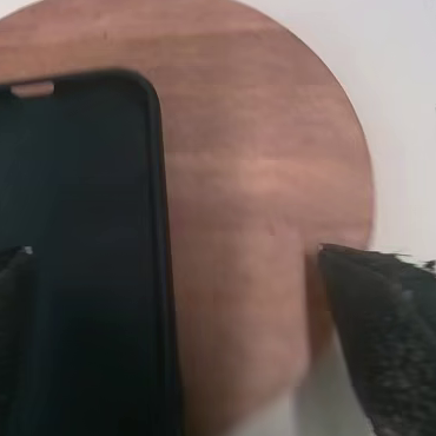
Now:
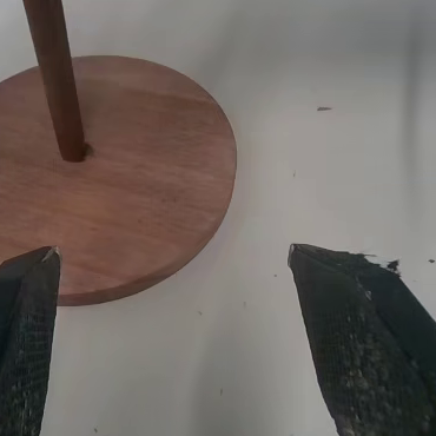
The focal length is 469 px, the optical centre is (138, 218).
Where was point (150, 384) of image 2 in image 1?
out of view
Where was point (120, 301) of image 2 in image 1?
[245, 429]
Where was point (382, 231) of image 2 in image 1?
out of view
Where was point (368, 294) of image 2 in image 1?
on the gripper
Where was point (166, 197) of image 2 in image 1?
[259, 232]
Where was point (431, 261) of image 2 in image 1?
out of view
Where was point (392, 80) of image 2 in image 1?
out of view
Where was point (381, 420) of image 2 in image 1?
on the gripper
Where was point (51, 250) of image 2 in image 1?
on the gripper
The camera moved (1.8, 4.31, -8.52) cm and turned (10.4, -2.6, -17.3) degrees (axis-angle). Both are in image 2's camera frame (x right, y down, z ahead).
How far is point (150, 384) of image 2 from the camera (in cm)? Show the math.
In image 1: out of view, so can't triangulate
Estimated depth ≈ 16.3 cm
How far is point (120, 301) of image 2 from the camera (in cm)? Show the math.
In image 1: (245, 429)
Lens distortion: small
With the camera's turn undone = (245, 429) rotated by (-10.4, 2.6, 17.3) degrees = (191, 573)
Shift in y = 573 − 301 = 272 px
Pixels from centre = 573 − 218 = 355 px
Depth = (focal length × move down − pixels from centre × move ahead) ÷ shift = (469 × 4.31 − 355 × (-8.52)) ÷ 272 = (2021.39 − (-3024.6)) ÷ 272 = 5045.99 ÷ 272 = 18.6 cm
